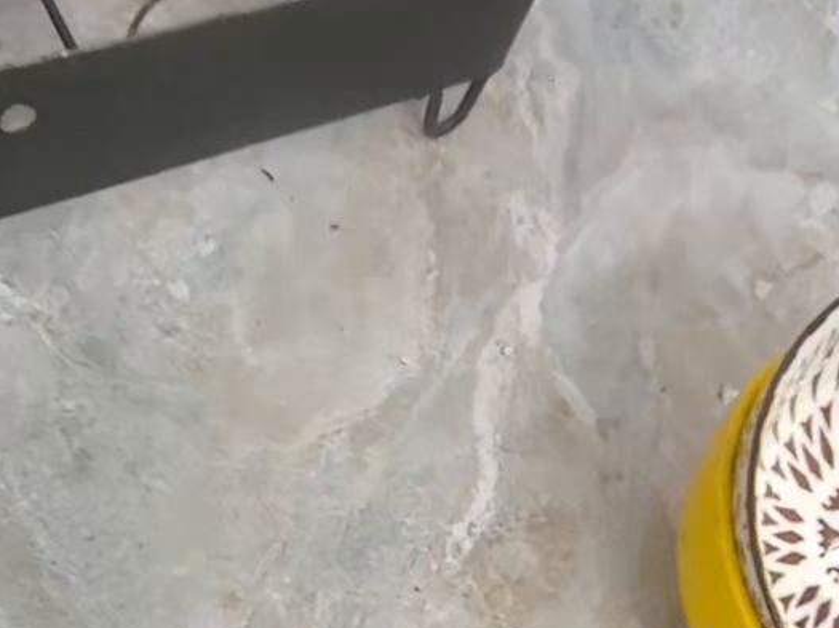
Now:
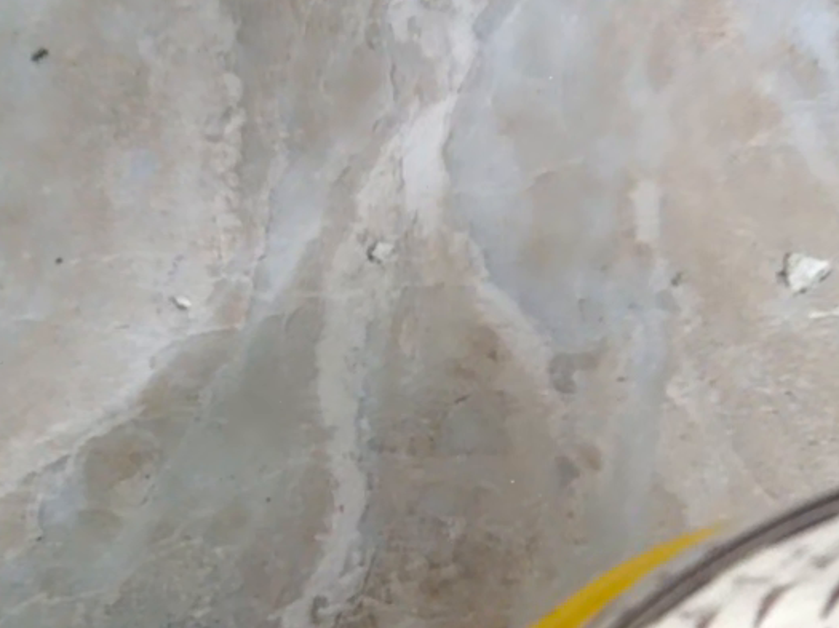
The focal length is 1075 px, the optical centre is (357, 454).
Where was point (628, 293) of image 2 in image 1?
[637, 392]
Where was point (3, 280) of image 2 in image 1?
[312, 335]
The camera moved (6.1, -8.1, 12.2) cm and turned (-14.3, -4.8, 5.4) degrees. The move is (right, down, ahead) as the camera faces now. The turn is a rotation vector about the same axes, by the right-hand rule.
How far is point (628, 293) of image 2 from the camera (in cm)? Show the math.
In image 1: (637, 392)
Lens distortion: small, but non-square pixels can throw off triangulation
Estimated depth ≈ 18.2 cm
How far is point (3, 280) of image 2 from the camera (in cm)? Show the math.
In image 1: (312, 335)
Lens distortion: small, but non-square pixels can throw off triangulation
Estimated depth ≈ 16.7 cm
